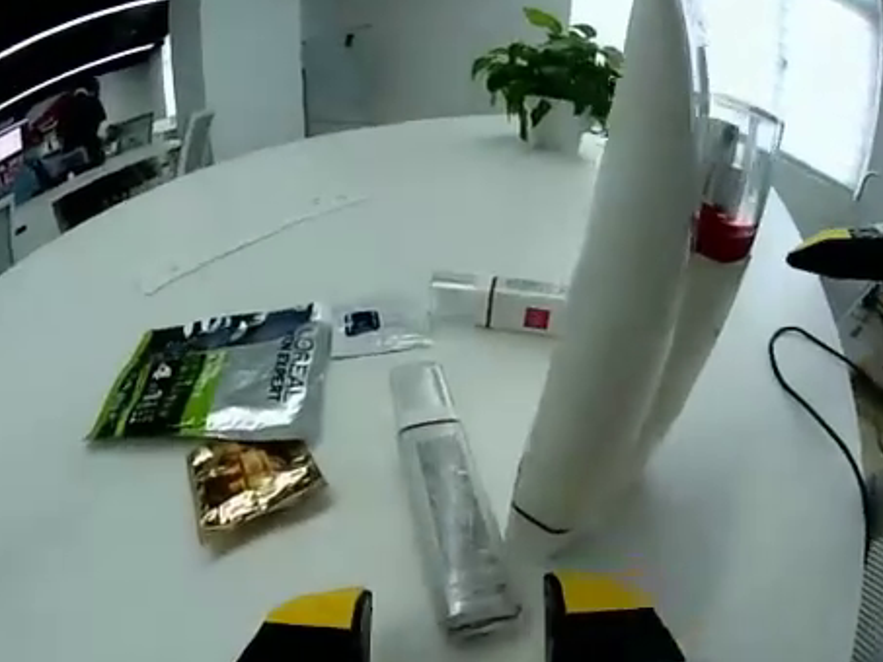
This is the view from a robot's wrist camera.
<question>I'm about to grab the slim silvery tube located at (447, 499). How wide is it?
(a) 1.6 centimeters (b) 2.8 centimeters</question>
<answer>(b) 2.8 centimeters</answer>
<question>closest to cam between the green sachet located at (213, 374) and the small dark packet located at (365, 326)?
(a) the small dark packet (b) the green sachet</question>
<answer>(b) the green sachet</answer>
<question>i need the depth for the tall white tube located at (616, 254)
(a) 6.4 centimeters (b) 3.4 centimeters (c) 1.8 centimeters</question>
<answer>(a) 6.4 centimeters</answer>
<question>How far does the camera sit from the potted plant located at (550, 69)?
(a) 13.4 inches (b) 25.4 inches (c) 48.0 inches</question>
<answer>(b) 25.4 inches</answer>
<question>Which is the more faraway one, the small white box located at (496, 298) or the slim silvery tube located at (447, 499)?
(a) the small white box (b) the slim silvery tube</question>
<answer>(a) the small white box</answer>
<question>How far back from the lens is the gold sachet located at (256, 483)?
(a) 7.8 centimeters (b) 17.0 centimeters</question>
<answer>(b) 17.0 centimeters</answer>
